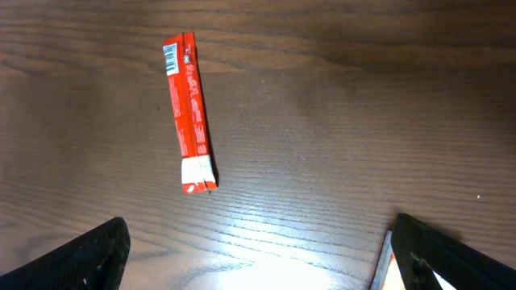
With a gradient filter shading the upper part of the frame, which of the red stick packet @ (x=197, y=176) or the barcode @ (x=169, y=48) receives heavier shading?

the barcode

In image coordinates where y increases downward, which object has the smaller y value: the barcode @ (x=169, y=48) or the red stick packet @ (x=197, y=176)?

the barcode

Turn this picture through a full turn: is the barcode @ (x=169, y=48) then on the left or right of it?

left

